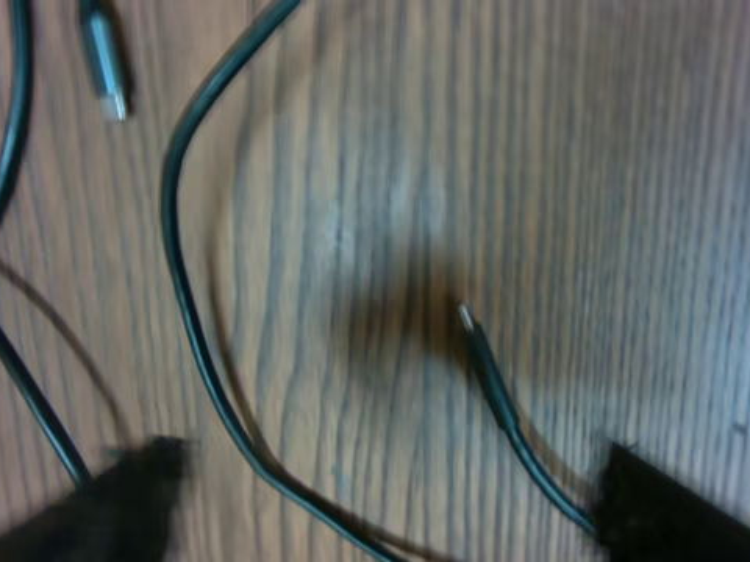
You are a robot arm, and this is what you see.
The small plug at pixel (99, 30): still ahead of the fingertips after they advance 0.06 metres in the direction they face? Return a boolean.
True
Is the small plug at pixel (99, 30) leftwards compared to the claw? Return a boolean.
True
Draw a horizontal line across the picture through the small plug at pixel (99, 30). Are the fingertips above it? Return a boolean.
False
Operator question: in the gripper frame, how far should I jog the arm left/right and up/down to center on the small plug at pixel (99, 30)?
Left 0.087 metres and up 0.076 metres
